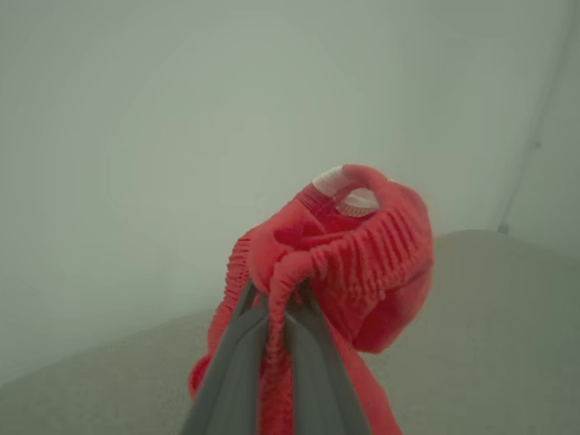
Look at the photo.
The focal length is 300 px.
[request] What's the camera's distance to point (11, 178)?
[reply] 0.322 m
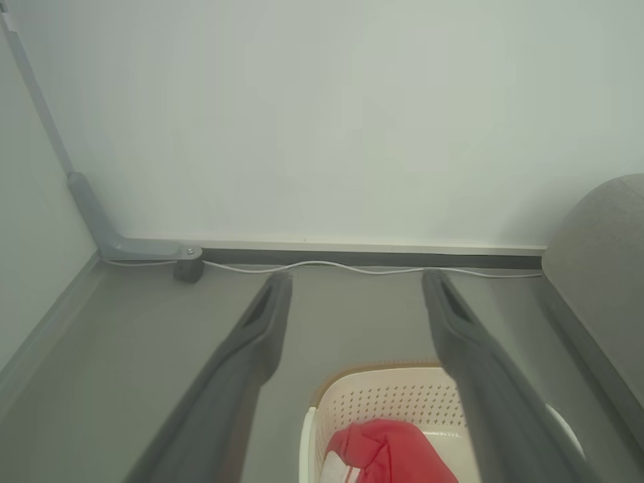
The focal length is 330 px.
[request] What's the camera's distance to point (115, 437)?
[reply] 0.510 m
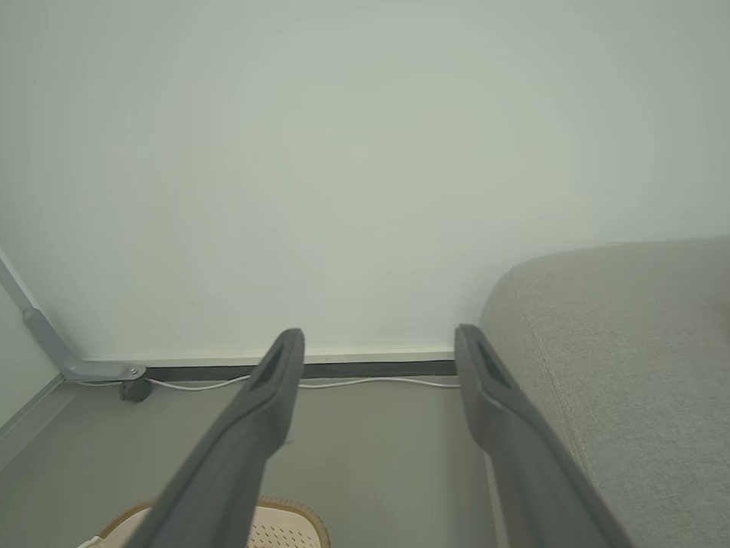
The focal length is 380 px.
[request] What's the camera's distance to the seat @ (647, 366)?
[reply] 0.272 m
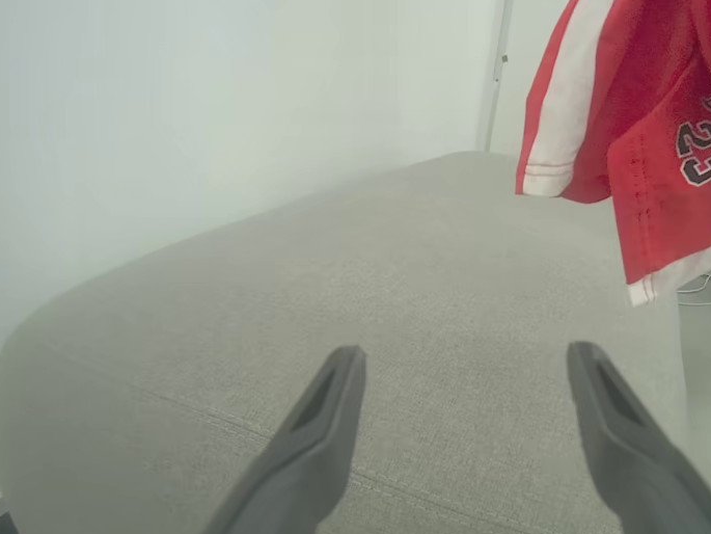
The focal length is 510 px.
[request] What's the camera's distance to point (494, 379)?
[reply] 0.339 m
